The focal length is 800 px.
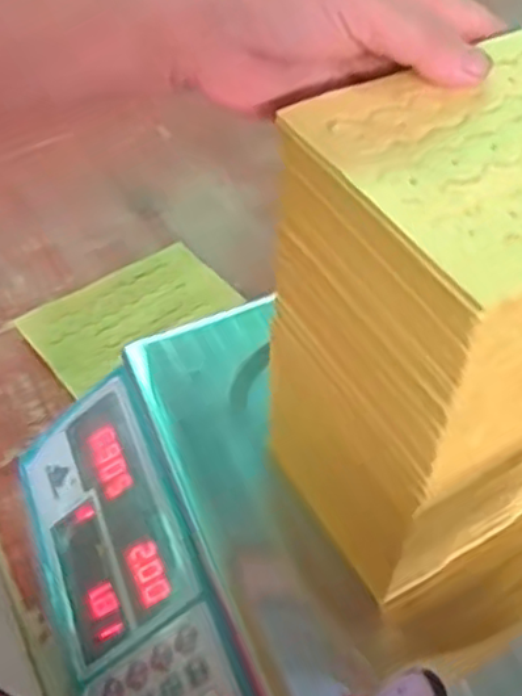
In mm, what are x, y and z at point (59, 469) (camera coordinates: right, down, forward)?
(-126, 77, 521)

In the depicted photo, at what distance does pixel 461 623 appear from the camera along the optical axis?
0.43 meters

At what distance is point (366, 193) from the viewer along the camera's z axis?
267 millimetres

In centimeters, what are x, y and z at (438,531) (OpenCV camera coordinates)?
(8.1, 8.2, 35.3)

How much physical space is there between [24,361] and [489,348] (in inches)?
18.53

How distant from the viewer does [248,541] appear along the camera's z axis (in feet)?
1.44

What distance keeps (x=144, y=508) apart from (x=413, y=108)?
282 mm

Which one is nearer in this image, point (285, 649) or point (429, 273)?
point (429, 273)

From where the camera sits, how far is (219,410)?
18.98 inches

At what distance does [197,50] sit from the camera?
0.29 meters

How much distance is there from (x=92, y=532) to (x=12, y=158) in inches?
18.47

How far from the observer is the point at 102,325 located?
2.163 feet

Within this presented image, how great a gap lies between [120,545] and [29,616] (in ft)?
0.30

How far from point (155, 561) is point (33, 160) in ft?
1.68

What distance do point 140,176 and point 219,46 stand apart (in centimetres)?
55.9

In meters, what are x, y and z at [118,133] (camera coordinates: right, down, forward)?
(-0.140, -0.216, 0.818)

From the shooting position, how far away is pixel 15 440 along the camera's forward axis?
592 millimetres

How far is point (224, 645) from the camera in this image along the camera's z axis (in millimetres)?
409

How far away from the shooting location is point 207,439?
47.6cm
